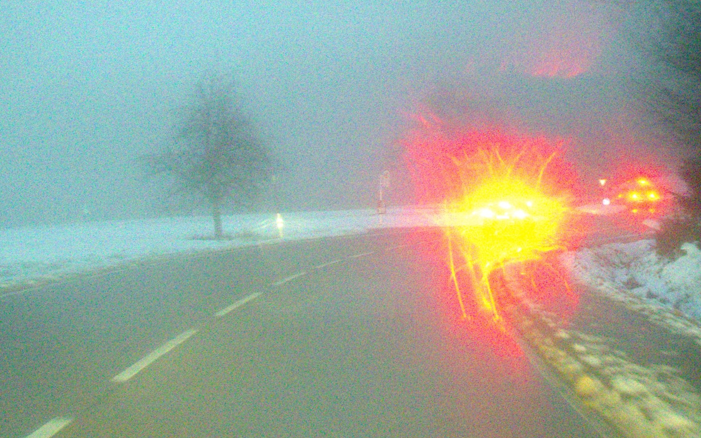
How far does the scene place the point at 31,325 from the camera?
49.6ft

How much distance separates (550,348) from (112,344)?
14.5 ft

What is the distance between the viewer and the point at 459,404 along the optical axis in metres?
10.5

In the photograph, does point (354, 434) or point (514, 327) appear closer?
point (354, 434)

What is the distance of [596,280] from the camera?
24092 millimetres

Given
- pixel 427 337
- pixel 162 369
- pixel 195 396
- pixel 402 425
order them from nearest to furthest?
pixel 402 425
pixel 195 396
pixel 162 369
pixel 427 337

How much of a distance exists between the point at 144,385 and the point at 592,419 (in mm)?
3458

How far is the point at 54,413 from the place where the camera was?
945 cm

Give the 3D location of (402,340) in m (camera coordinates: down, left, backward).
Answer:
(1.28, -0.56, -14.86)

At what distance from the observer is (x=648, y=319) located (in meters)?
16.9

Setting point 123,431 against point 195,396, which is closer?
point 123,431

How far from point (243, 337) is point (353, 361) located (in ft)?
7.18

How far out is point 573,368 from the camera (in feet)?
41.9

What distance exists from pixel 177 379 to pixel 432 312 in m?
7.63

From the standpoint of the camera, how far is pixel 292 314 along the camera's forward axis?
57.3 ft

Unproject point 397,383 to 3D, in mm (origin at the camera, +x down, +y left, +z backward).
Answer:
(1333, -380, -11383)

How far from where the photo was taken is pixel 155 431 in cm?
883

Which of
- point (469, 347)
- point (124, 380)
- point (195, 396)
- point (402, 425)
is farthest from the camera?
point (469, 347)

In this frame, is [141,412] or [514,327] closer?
[141,412]

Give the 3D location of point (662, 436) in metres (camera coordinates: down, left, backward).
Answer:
(1.38, -1.99, -8.92)

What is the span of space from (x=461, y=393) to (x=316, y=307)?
812 cm

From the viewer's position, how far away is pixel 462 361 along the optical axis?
13.1 meters

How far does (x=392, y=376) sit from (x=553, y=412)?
1968 millimetres
